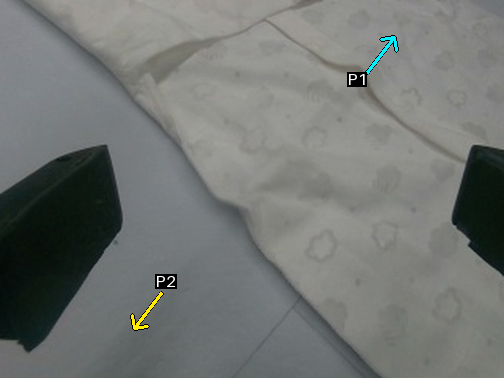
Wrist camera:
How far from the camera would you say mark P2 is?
Its depth is about 14.5 centimetres.
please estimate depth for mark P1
About 23.7 centimetres.
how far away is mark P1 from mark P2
Roughly 24.2 centimetres in a straight line.
